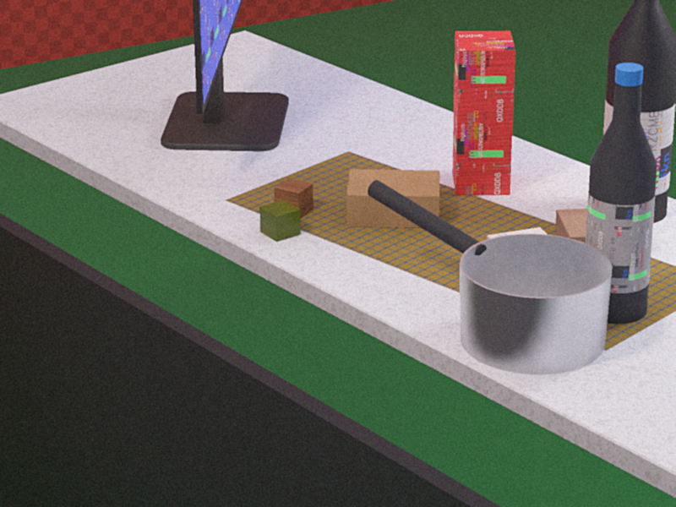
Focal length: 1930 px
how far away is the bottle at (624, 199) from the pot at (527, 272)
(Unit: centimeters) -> 15 cm
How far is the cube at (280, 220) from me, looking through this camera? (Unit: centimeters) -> 244 cm
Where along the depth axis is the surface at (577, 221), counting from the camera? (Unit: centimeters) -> 243 cm
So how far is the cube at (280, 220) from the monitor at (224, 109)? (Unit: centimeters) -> 45 cm
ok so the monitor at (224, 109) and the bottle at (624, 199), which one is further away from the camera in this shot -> the monitor
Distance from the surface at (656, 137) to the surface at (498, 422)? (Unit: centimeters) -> 109 cm
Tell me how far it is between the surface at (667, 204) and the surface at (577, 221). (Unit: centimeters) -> 18 cm
